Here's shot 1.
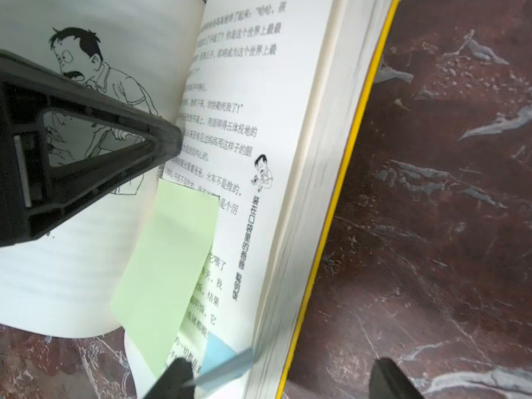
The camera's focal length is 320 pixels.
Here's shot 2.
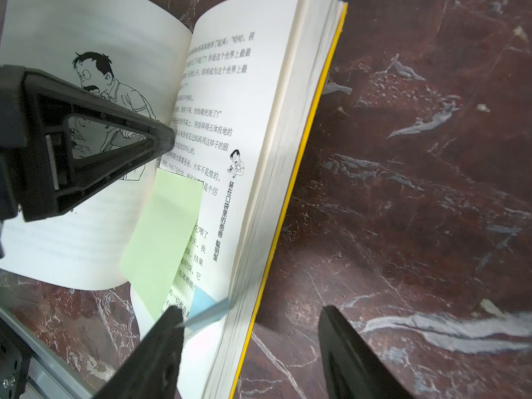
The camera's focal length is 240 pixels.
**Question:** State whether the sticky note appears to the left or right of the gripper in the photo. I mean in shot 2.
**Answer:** left

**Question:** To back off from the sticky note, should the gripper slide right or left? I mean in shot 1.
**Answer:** right

